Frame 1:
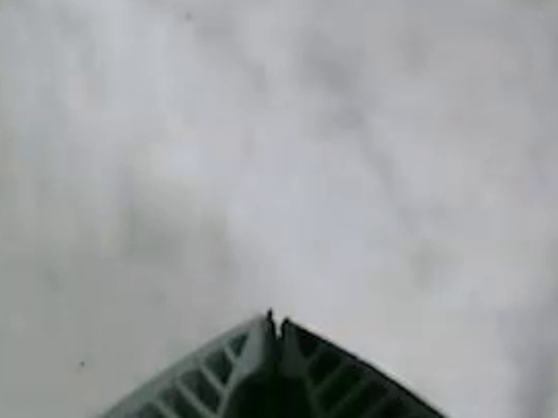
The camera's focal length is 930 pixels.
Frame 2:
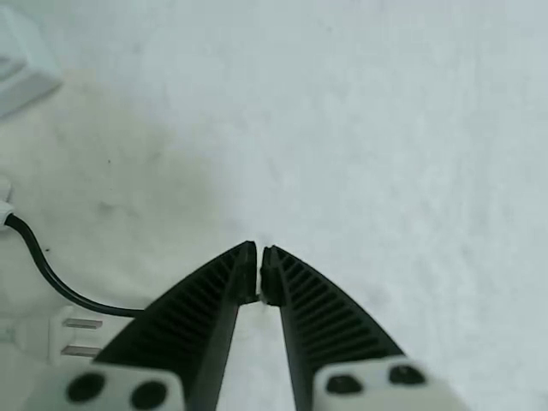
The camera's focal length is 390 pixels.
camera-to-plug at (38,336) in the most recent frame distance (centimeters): 16.3
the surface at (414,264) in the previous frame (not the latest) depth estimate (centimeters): 15.4
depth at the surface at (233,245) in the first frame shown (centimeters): 16.2
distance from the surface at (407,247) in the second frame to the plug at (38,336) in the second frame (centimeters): 16.1
